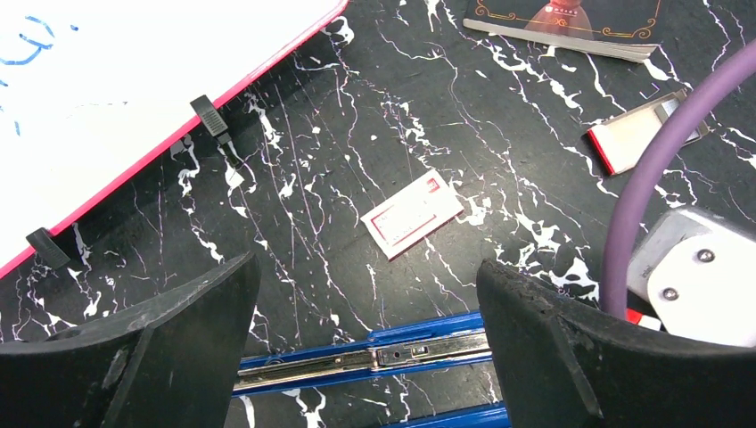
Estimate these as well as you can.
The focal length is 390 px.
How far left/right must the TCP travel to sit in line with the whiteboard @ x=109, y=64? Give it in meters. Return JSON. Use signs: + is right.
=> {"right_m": -0.176}
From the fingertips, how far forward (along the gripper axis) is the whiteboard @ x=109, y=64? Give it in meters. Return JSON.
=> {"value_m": 0.163}
